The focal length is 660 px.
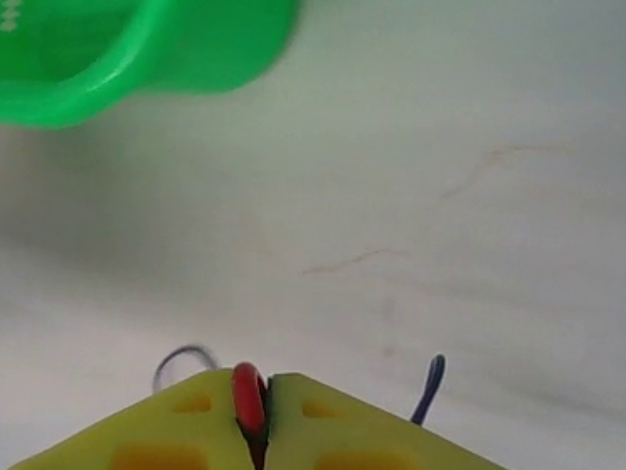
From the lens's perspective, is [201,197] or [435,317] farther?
[201,197]

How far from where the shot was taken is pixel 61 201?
0.355 meters

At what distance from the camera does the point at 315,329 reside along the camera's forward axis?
256 millimetres

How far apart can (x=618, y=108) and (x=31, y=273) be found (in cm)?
30.4

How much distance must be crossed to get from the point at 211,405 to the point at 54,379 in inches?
11.58

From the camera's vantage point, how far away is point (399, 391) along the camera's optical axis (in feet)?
0.772

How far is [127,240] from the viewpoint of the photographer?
1.055ft

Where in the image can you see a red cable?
[249,395]

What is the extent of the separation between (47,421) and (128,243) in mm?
108

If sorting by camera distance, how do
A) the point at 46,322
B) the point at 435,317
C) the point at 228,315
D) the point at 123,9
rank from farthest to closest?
the point at 46,322 → the point at 123,9 → the point at 228,315 → the point at 435,317

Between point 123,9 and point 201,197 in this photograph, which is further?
point 123,9

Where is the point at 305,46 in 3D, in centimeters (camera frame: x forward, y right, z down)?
(26.9, -0.3, -7.8)

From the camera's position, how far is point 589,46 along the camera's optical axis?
0.207 metres

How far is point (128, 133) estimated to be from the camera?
32.8 centimetres

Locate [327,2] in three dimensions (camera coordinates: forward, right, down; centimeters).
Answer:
(26.4, 0.6, -9.5)

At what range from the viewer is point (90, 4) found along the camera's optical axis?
34.9 centimetres

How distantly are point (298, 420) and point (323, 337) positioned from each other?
0.577 feet

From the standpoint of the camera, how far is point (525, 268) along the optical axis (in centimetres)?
21.5
